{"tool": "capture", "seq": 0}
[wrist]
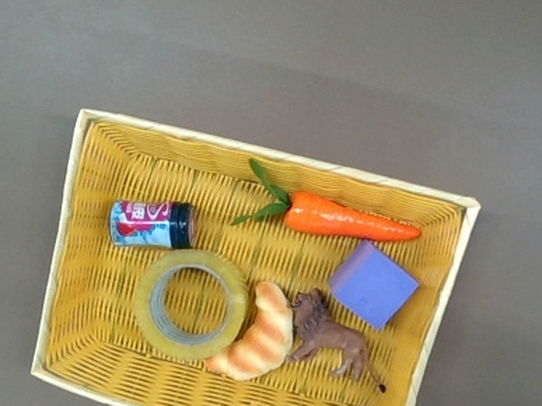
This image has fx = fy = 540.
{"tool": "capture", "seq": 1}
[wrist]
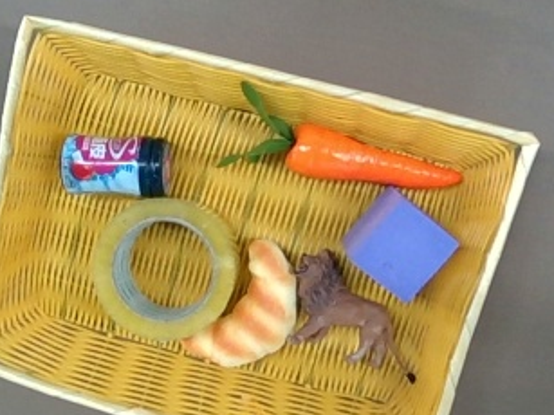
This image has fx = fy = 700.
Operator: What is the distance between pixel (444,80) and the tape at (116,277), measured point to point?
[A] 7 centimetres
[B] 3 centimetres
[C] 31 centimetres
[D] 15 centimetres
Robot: C
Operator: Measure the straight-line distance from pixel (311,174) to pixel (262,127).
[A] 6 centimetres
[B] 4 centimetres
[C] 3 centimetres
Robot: A
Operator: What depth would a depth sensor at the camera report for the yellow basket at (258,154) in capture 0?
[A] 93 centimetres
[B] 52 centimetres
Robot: B
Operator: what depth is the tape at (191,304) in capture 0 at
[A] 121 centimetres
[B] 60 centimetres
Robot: B
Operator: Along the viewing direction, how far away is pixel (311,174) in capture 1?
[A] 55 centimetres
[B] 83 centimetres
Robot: A
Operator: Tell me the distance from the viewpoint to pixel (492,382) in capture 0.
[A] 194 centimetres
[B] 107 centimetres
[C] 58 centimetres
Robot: C
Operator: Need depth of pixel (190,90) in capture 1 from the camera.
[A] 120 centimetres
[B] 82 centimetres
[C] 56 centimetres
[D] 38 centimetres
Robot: C
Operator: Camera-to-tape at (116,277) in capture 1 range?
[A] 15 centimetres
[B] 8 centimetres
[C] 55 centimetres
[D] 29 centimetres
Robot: C
